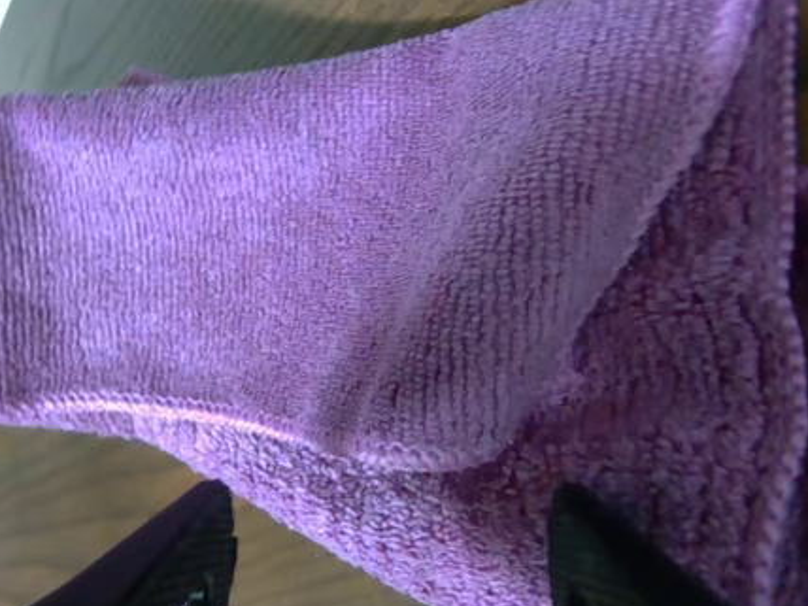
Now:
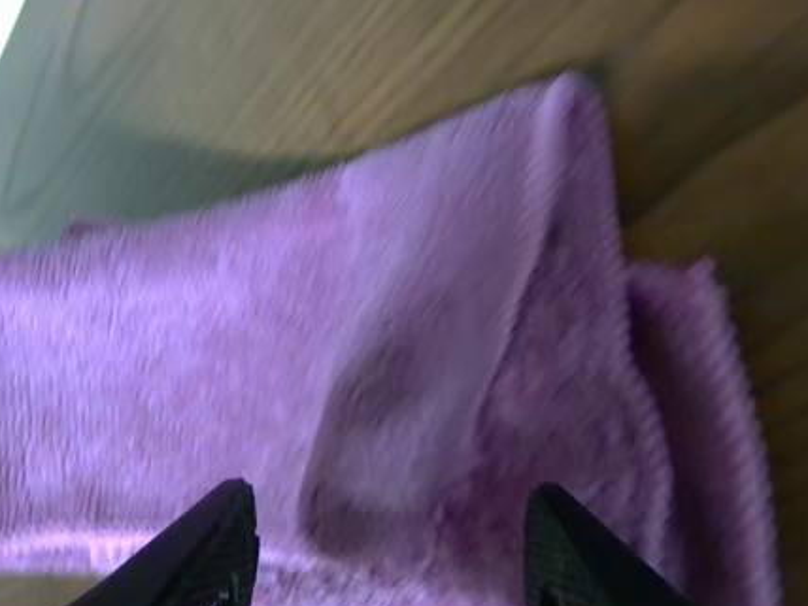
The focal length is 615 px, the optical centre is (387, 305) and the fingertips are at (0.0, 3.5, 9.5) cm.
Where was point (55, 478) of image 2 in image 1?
[110, 344]
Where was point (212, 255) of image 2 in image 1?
[290, 122]
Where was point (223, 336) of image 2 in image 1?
[295, 213]
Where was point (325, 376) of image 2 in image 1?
[409, 267]
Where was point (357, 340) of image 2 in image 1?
[458, 230]
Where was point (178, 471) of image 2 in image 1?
[237, 351]
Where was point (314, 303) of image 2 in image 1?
[402, 183]
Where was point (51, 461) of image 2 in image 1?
[106, 326]
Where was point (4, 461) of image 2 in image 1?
[59, 321]
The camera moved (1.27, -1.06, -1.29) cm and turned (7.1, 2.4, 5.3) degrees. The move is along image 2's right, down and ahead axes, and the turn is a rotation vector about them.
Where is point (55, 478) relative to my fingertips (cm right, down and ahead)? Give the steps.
In image 1: (110, 344)
Lens distortion: small
With the camera's turn undone = (110, 344) rotated by (-7.1, -2.4, -5.3) degrees = (81, 451)
Shift in y = 451 - 478 = -27 px
Pixels from centre = 451 - 305 = 146 px
Depth = (focal length · move down - pixels from centre · move ahead) / shift = (615 · (-1.06) - 146 · (-1.29)) / (-27) = (-651.9 - (-188.34)) / (-27) = -463.56 / (-27) = 17.2 cm
Right of the camera = (x - centre x) · depth / focal length = (55 - 387) · 17.2 / 615 = -9.3 cm
Down from the camera = (y - centre y) · depth / focal length = (478 - 305) · 17.2 / 615 = 4.8 cm
From the fingertips = (right, down, depth) - fingertips = (-9.3, 4.8, 17.2) - (0.0, 3.5, 9.5) = (-9.3, 1.3, 7.7) cm
Between the fingers? no
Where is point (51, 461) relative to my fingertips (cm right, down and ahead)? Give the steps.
In image 1: (106, 326)
Lens distortion: small
With the camera's turn undone = (106, 326) rotated by (-7.1, -2.4, -5.3) degrees = (77, 432)
Shift in y = 432 - 461 = -29 px
Pixels from centre = 432 - 305 = 127 px
Depth = (focal length · move down - pixels from centre · move ahead) / shift = (615 · (-1.06) - 127 · (-1.29)) / (-29) = (-651.9 - (-163.83)) / (-29) = -488.07 / (-29) = 16.8 cm
Right of the camera = (x - centre x) · depth / focal length = (51 - 387) · 16.8 / 615 = -9.2 cm
Down from the camera = (y - centre y) · depth / focal length = (461 - 305) · 16.8 / 615 = 4.3 cm
From the fingertips = (right, down, depth) - fingertips = (-9.2, 4.3, 16.8) - (0.0, 3.5, 9.5) = (-9.2, 0.8, 7.3) cm
Between the fingers? no
